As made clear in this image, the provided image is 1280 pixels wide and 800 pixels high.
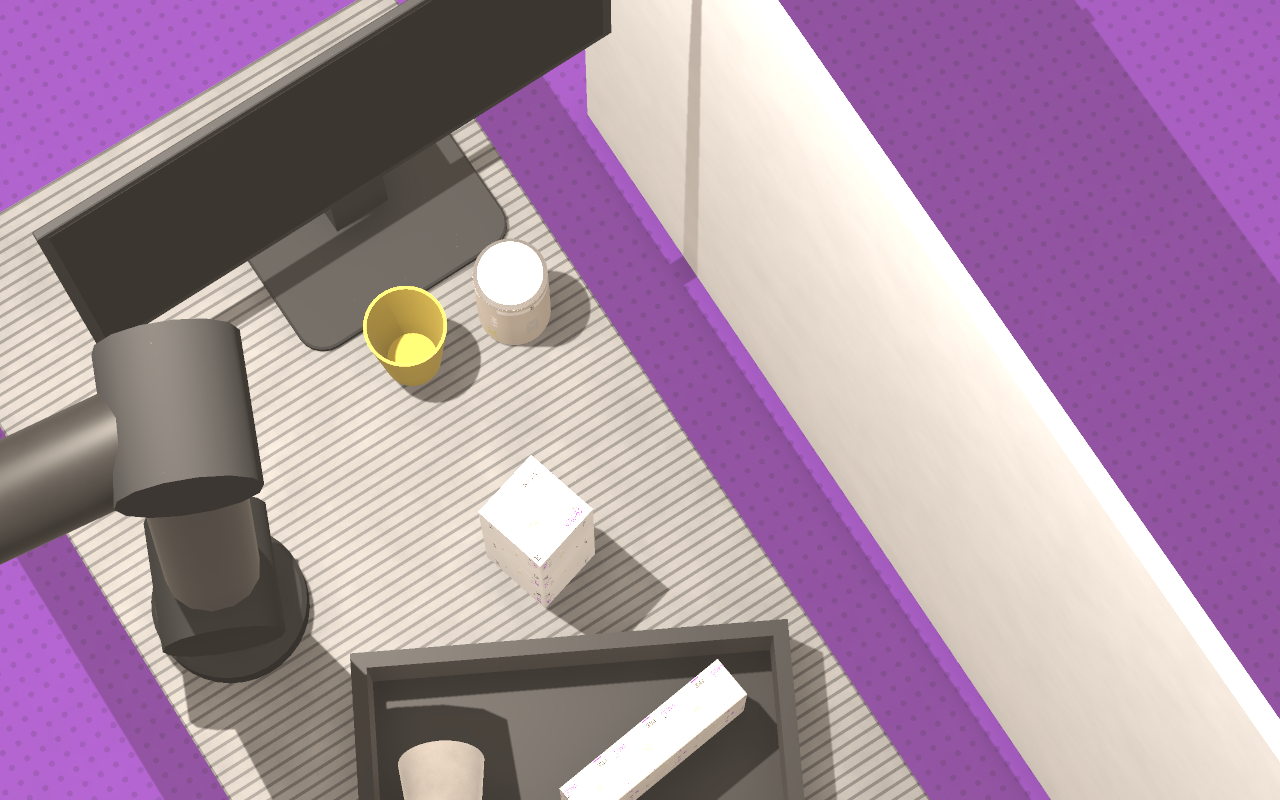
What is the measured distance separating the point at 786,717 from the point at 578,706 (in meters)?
0.195

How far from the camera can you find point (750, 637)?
2871 millimetres

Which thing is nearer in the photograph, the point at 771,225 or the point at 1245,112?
the point at 771,225

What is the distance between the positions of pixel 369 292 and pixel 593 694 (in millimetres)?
421

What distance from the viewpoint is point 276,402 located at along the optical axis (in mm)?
2998

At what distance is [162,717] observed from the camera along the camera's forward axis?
3.666 metres

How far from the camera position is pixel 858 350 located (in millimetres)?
3245

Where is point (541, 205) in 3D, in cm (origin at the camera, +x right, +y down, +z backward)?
(-11.3, -22.4, -381.5)

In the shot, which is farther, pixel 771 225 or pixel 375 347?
pixel 771 225

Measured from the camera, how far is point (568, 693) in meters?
2.930

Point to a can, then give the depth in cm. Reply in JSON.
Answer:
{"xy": [512, 291], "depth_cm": 289.8}

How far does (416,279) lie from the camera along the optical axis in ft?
9.899

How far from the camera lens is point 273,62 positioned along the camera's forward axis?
3.080m

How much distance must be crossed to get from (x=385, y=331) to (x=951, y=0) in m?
1.156

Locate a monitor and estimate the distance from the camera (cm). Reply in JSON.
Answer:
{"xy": [323, 174], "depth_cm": 283.9}

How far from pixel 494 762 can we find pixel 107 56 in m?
1.284

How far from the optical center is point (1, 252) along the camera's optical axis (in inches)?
119.39

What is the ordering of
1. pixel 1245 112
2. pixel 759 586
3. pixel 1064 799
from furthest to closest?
pixel 1245 112
pixel 1064 799
pixel 759 586

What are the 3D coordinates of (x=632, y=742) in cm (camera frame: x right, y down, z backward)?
(-0.6, 29.2, -282.6)
